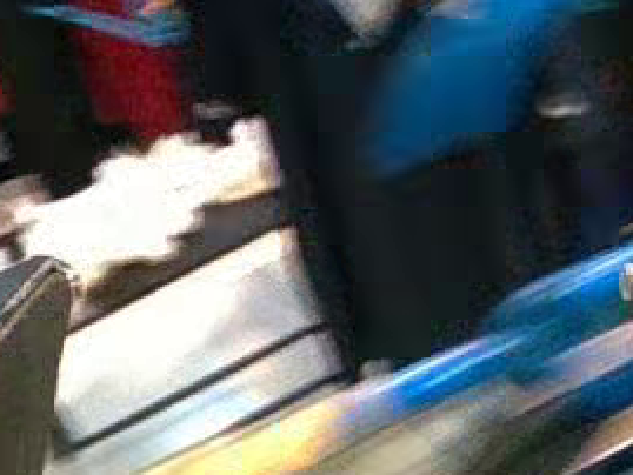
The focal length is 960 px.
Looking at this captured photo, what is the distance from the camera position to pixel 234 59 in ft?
3.071

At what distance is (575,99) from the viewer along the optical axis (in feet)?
2.987

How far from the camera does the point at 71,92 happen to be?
88.7cm

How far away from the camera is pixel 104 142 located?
939 mm

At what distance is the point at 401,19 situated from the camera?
3.021 ft

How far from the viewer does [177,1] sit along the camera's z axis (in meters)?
0.904
